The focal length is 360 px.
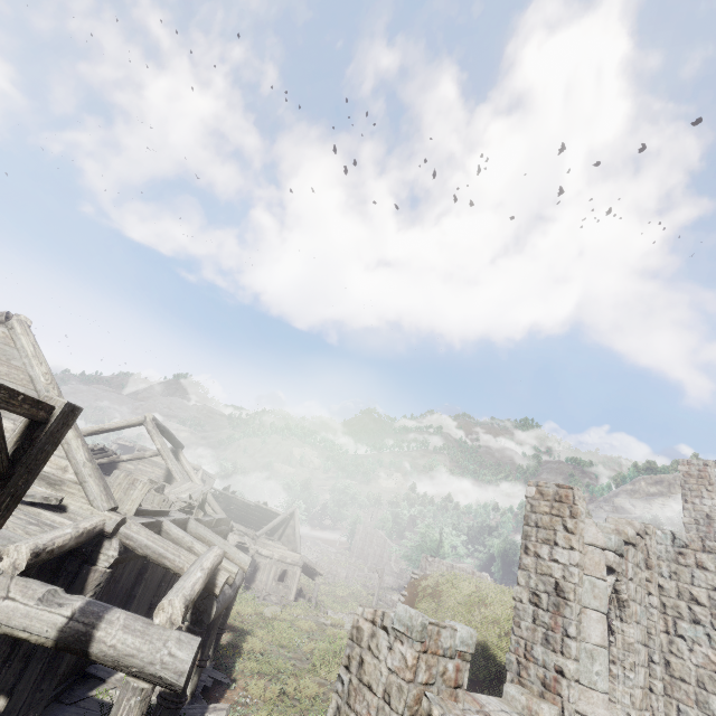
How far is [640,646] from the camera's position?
32.0ft

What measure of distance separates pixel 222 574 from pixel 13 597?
11.1 ft

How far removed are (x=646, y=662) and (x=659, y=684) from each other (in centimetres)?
47

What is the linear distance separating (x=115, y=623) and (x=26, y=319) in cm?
791

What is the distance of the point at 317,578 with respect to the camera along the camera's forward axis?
1129 inches

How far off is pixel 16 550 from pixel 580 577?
10.3 metres

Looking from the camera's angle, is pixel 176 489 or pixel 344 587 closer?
pixel 176 489

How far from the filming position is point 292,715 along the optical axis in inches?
337

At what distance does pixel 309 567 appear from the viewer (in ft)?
97.9

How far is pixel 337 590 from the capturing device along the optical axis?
121 ft

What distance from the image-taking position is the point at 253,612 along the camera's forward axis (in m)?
15.5

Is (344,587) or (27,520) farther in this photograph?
(344,587)

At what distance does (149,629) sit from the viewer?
16.5ft

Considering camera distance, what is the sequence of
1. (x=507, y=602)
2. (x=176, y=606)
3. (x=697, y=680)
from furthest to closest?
(x=507, y=602)
(x=697, y=680)
(x=176, y=606)

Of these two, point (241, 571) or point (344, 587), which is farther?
point (344, 587)

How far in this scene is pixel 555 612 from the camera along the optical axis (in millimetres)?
7633

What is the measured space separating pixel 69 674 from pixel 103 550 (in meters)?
2.37

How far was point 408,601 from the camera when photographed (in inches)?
635

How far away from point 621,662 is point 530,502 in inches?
194

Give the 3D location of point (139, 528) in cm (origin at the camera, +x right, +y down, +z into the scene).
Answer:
(-453, 354, 742)

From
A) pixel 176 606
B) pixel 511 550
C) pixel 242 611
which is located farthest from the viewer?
pixel 511 550

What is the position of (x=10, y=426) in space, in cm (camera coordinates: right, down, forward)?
(-742, 147, 764)

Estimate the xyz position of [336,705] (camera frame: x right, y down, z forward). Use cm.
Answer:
(-31, 495, 510)
